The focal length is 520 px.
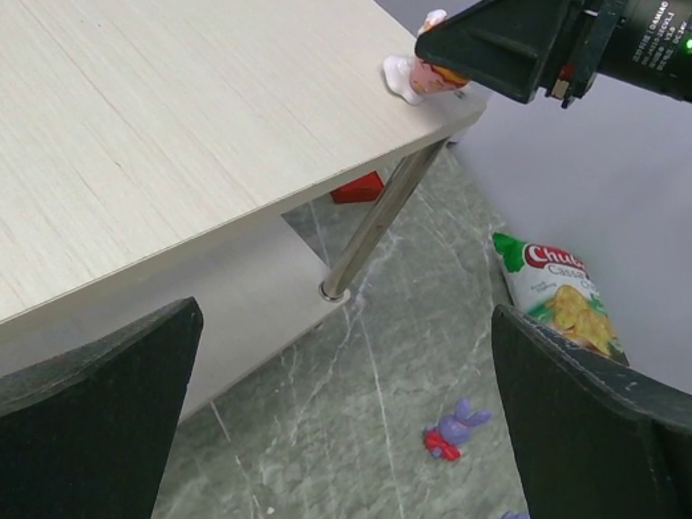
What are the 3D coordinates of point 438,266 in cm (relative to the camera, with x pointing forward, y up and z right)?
(78.9, -1.0, 14.2)

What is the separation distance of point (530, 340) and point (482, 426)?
0.582 metres

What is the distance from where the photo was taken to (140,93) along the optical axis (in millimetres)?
262

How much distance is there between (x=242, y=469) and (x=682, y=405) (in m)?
0.496

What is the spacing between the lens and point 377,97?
34.4 cm

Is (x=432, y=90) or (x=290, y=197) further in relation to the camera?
(x=432, y=90)

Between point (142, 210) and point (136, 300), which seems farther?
point (136, 300)

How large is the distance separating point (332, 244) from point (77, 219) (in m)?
0.534

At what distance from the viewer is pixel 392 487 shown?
556mm

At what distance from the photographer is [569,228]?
34.65 inches

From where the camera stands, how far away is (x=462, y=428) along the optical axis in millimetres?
567

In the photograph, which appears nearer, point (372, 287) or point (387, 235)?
point (372, 287)

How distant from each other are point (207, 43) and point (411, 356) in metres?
0.471

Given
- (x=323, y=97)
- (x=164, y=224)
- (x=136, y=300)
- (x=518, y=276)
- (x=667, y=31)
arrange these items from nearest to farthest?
(x=164, y=224) < (x=667, y=31) < (x=323, y=97) < (x=136, y=300) < (x=518, y=276)

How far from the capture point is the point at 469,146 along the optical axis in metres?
1.010

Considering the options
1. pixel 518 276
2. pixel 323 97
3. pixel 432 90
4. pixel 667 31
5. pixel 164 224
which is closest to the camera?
pixel 164 224

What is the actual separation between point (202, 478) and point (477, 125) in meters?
0.775

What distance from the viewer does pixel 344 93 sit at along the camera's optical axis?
33.2 centimetres

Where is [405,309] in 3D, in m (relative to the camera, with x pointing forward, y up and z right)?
(0.713, -0.069, 0.082)

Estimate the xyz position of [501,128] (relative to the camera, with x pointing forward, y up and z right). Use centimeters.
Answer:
(94.2, 24.2, 28.6)

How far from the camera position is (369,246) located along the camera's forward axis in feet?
1.712

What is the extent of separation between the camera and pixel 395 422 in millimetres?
604

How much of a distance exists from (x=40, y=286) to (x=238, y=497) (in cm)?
37.8
